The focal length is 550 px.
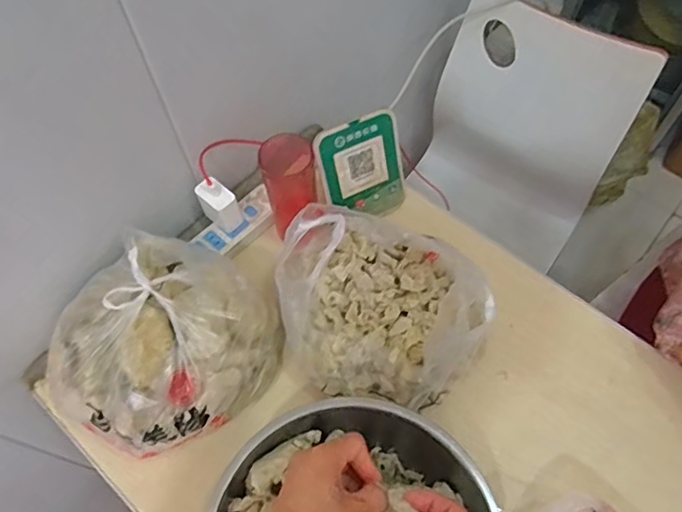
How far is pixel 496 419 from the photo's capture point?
0.66m

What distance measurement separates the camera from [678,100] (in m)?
1.50

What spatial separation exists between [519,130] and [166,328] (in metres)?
0.75

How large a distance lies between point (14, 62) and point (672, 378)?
0.79 m

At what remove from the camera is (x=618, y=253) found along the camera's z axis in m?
1.63

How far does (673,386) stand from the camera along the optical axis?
2.207ft

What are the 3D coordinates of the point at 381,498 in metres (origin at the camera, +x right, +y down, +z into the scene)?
(0.034, 0.203, 0.461)

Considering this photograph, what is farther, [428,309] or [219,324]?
[428,309]

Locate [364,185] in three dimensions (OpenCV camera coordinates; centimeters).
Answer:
(3.2, -9.6, 74.7)

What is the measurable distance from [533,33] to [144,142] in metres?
0.65

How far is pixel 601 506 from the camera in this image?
53.5 cm

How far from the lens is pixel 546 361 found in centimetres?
68.1

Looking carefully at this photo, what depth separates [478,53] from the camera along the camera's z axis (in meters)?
0.98

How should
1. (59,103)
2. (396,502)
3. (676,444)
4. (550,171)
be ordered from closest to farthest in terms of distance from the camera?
(396,502), (59,103), (676,444), (550,171)

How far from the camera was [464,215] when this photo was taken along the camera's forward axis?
1221mm

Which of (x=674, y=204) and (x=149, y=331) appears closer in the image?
(x=149, y=331)

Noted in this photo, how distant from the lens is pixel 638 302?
1.01 m

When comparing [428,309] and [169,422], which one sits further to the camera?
[428,309]

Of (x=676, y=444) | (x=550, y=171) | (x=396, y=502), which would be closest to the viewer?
(x=396, y=502)

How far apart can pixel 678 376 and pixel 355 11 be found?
2.195 feet

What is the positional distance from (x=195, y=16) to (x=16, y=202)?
27.9 cm

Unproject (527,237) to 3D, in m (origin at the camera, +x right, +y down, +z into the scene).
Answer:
(0.385, -0.039, 1.134)

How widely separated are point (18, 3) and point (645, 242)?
5.401 feet
